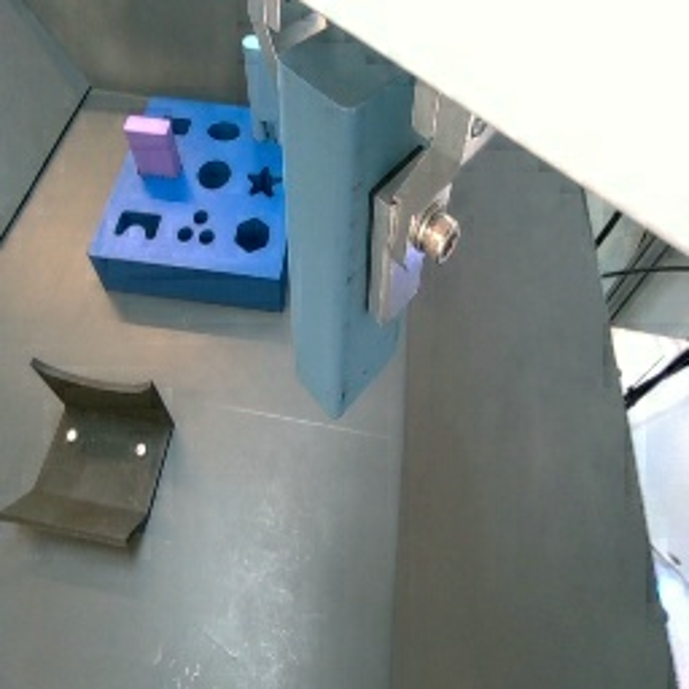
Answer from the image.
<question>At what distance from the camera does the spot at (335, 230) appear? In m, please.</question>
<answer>Around 0.115 m</answer>
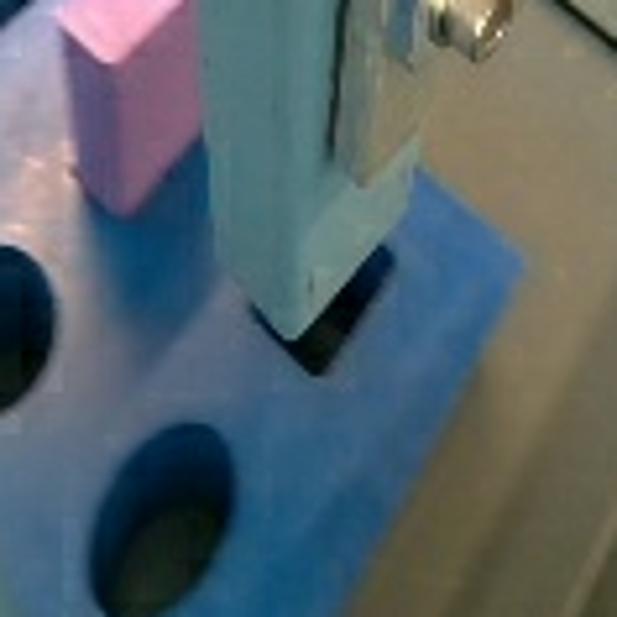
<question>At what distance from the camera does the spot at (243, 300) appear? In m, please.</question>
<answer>Around 0.239 m</answer>
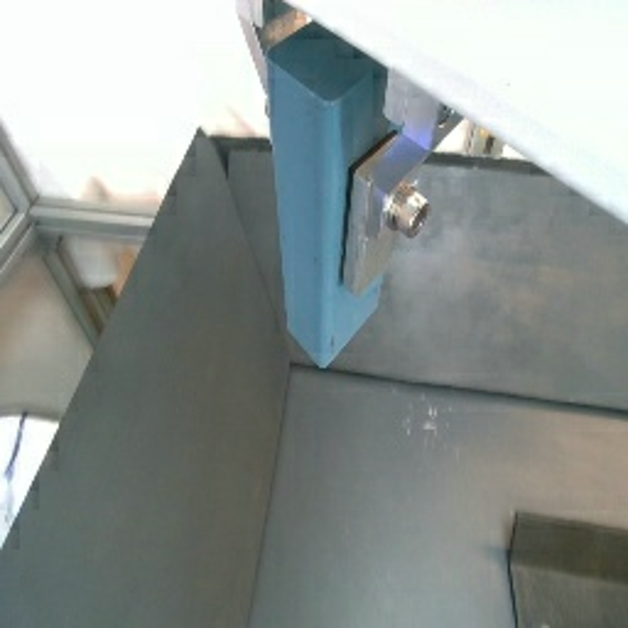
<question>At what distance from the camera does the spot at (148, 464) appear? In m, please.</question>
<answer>Around 0.322 m</answer>
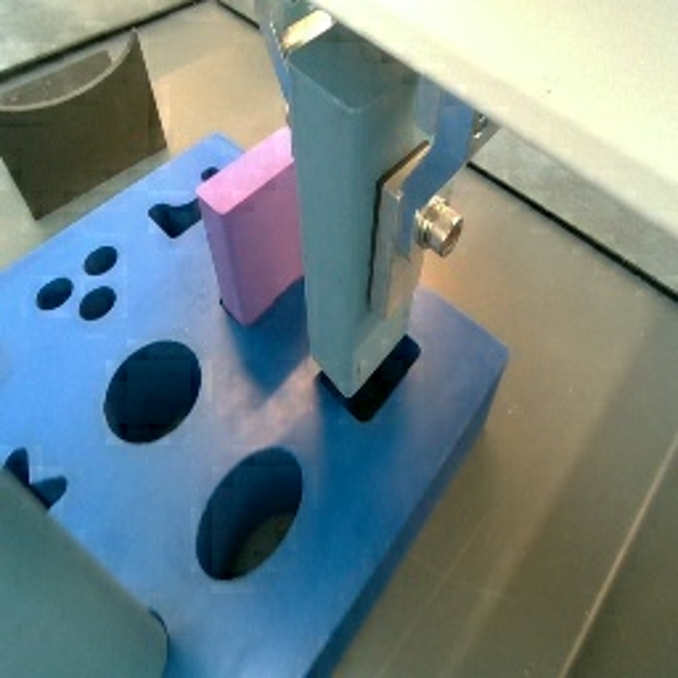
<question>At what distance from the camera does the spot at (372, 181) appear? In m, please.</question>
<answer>Around 0.117 m</answer>
